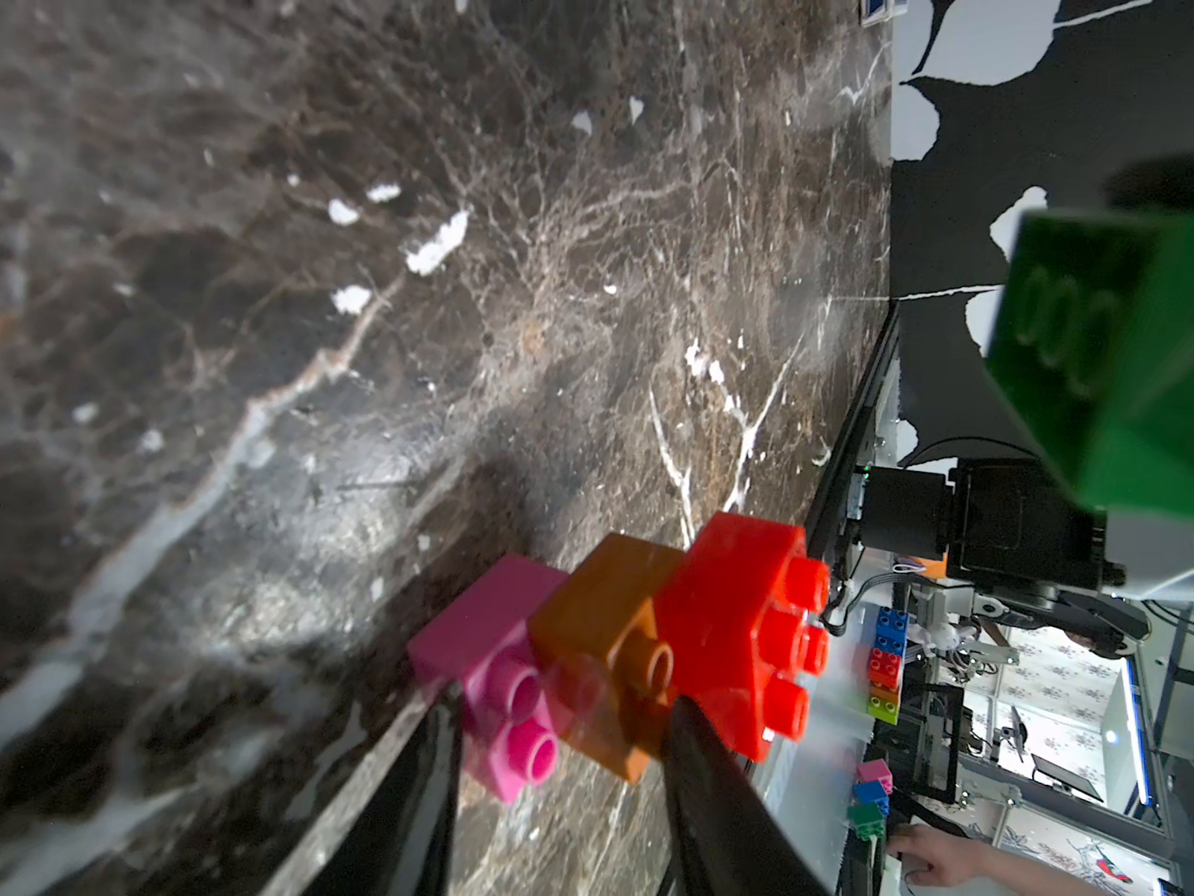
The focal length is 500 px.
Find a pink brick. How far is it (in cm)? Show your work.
Position in the image: (472, 648)
Edge pixels: (415, 673), (539, 680)
Apparent span = √((539 - 415)² + (680 - 673)²) = 124 px
True span ≈ 2.4 cm
Depth = focal length × true span / apparent span = 500 × 2.4 / 124 = 9.7 cm
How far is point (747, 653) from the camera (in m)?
0.088
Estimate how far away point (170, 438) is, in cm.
6.9
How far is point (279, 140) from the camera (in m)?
0.076
